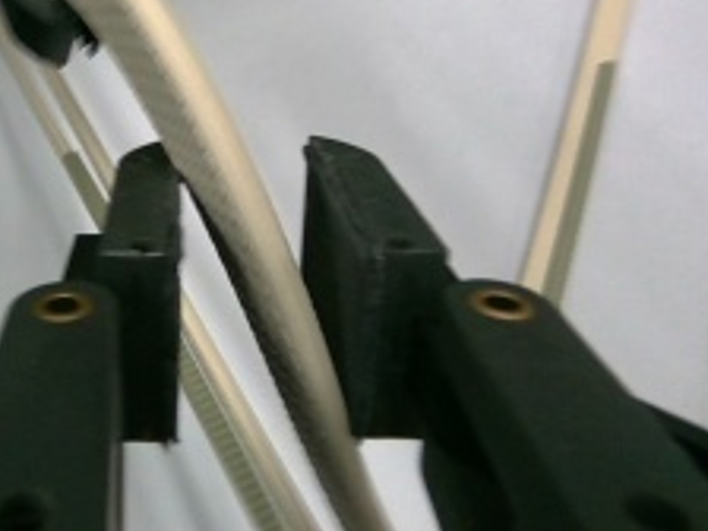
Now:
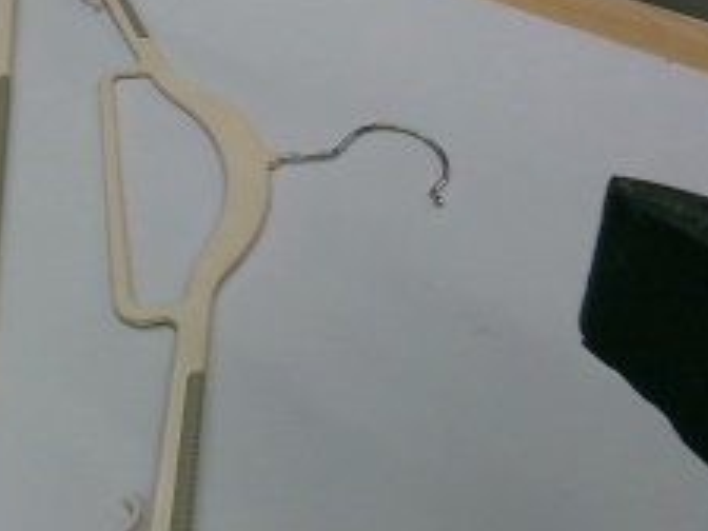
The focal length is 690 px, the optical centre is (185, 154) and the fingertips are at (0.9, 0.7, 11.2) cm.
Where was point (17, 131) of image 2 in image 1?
[609, 145]
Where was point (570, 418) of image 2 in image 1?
out of view
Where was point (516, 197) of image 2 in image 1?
out of view
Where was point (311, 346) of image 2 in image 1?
out of view
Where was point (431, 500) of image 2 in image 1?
out of view
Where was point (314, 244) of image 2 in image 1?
out of view
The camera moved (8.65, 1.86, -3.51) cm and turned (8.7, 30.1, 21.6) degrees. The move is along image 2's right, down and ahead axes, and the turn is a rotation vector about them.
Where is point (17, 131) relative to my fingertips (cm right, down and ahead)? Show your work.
In image 1: (609, 145)
Lens distortion: small
Corrected for the turn = (609, 145) rotated by (-8.7, -30.1, -21.6) degrees = (200, 173)
Disparity in x = 200 − 17 = 183 px
Pixels from centre = 200 − 185 = 15 px
Depth = (focal length × move right − pixels from centre × move ahead) / disparity = (690 × 8.65 − 15 × (-3.51)) / 183 = (5968.5 − (-52.65)) / 183 = 6021.15 / 183 = 32.9 cm
Right of the camera = (x − centre x) × depth / focal length = (17 − 185) × 32.9 / 690 = -8.0 cm
Down from the camera = (y − centre y) × depth / focal length = (131 − 154) × 32.9 / 690 = -1.1 cm
Offset = (right, down, depth) − fingertips = (-8.0, -1.1, 32.9) − (0.9, 0.7, 11.2) = (-8.9, -1.8, 21.7) cm
Would closing now pinch that exact spot? no
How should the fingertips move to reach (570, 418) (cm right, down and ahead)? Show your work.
In image 1: out of view, so can't triangulate
Depth ≈ 22.1 cm
Right of the camera ≈ 12.5 cm
Down from the camera ≈ 8.6 cm
Offset = (right, down, depth) − fingertips = (12.5, 8.6, 22.1) − (0.9, 0.7, 11.2) = (11.6, 7.9, 10.9) cm
Would closing now pinch that exact spot? no
